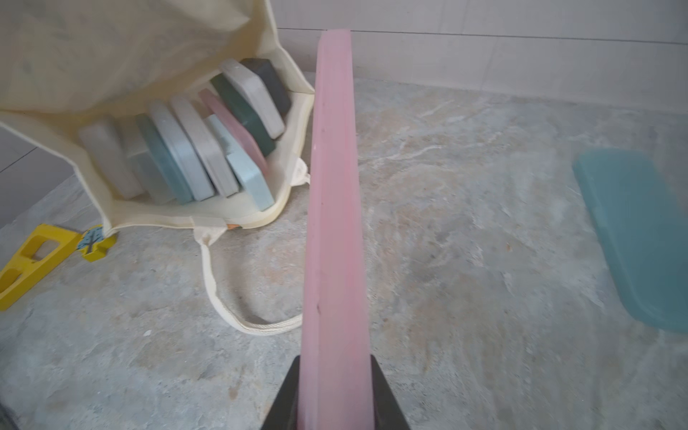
Input: From the camera, how far is the spot at pixel [587, 323]? In cm, please. Leave out the unit.
Output: 23.2
Input: From the camera, how far is the spot at pixel [87, 386]? In cm, please. Leave out the unit.
Output: 26.9
Input: From the camera, how far is the spot at pixel [496, 32]? In cm, please. Leave out the unit.
Output: 39.4
Input: From the camera, how far is the spot at pixel [531, 205]? In cm, please. Leave out the unit.
Output: 30.5
Input: From the camera, how far is the spot at pixel [209, 338]? In cm, please. Leave out the unit.
Output: 27.8
Input: From the camera, how far is the spot at pixel [276, 114]? In cm, please. Leave out the unit.
Output: 35.6
Input: Guess how far the spot at pixel [514, 294] is from the lens. In cm, please. Leave out the unit.
Output: 25.5
